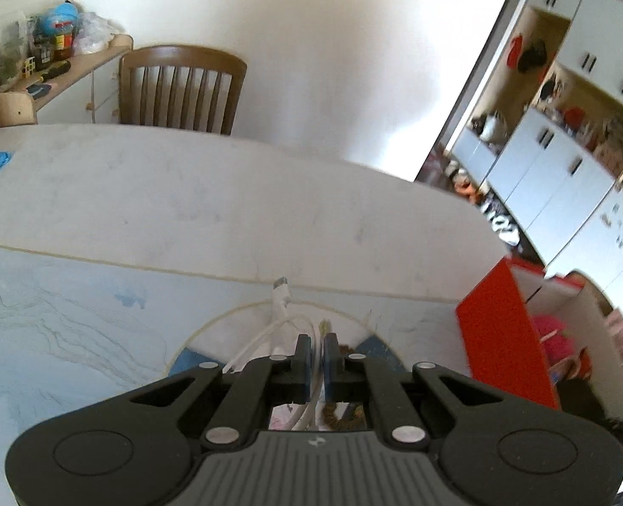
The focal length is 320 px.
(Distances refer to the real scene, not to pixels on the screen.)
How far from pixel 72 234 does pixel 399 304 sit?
401mm

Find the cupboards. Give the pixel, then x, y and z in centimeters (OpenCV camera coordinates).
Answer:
[574,166], at (171.8, -59.2, 148.1)

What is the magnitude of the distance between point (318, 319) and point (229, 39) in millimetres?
1048

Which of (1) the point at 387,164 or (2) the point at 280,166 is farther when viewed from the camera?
(1) the point at 387,164

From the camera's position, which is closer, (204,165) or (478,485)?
(478,485)

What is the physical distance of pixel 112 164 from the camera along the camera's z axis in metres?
0.39

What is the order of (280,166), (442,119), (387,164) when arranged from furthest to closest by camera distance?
(387,164) → (442,119) → (280,166)

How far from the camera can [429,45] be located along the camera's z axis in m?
0.95

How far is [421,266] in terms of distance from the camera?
424 millimetres

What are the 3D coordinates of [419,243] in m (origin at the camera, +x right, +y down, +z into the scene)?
(0.163, -0.015, 0.458)

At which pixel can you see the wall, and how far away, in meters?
(319, 69), 1.020 meters

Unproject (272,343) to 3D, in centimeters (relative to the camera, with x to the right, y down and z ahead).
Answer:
(-3.5, 8.1, 27.6)

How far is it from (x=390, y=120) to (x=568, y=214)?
1.42 m

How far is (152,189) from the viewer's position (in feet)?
1.24

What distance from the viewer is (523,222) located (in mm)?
1957

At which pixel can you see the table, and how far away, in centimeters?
(192,204), 37.9 centimeters

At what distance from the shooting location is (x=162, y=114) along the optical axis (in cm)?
98.8

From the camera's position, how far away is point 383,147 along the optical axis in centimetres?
128.4

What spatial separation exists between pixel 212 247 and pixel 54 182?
0.28m

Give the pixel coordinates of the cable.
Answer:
[282,297]

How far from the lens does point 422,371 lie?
0.278 ft
